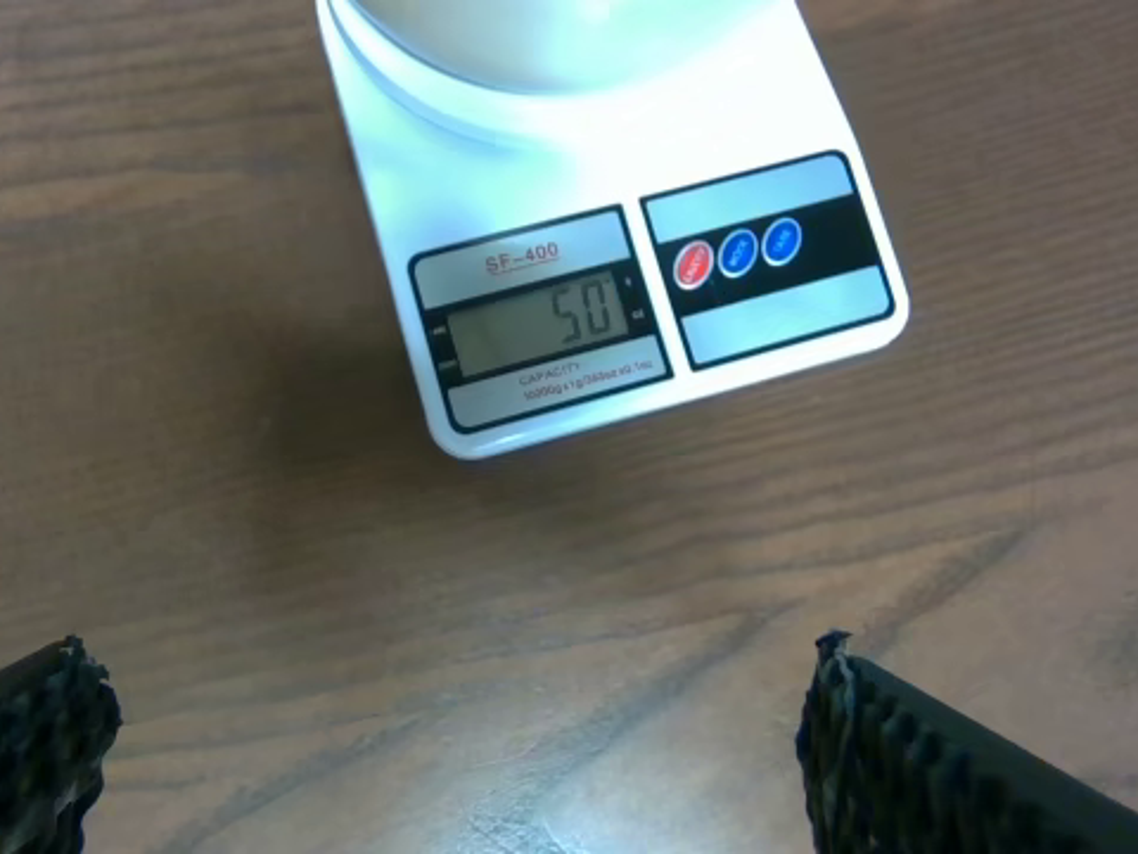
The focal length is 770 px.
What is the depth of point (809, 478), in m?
0.235
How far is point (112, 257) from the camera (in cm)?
24.8
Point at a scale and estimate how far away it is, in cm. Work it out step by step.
Location: (634, 238)
Opposite edges: (378, 236), (840, 109)
Apparent size = sqrt((840 - 378)^2 + (236 - 109)^2) = 479 px
Actual size ≈ 14.9 cm
Depth = focal length * actual size / apparent size = 770 * 14.9 / 479 = 24.0 cm
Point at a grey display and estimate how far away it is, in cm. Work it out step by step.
Location: (565, 316)
Opposite edges: (454, 345), (619, 302)
Apparent size = sqrt((619 - 454)^2 + (345 - 302)^2) = 171 px
Actual size ≈ 5.1 cm
Depth = focal length * actual size / apparent size = 770 * 5.1 / 171 = 23.0 cm
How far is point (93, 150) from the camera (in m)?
0.257
